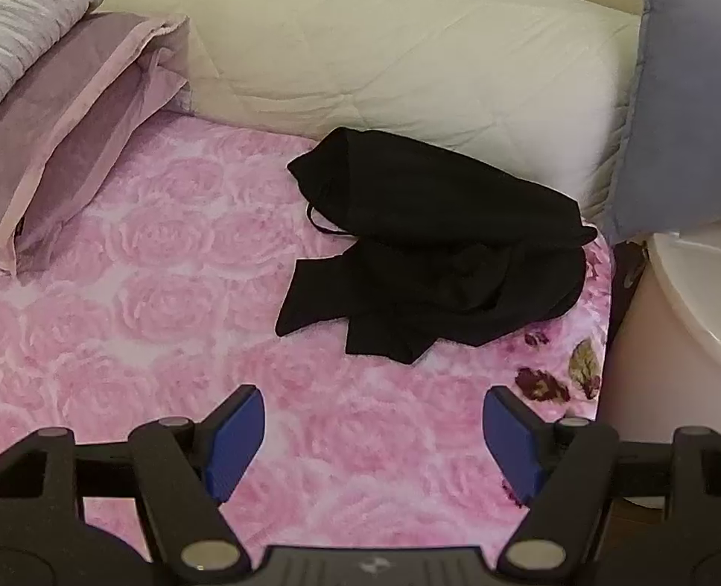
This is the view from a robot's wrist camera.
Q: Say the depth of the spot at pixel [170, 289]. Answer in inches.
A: around 27.4 in
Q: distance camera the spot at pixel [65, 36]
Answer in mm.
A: around 745 mm
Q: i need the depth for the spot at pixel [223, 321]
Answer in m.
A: around 0.664 m
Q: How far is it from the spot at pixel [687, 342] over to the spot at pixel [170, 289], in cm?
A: around 71.1 cm
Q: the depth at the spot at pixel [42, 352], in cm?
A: around 62.4 cm
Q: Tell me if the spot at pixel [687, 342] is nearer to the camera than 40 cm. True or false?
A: false
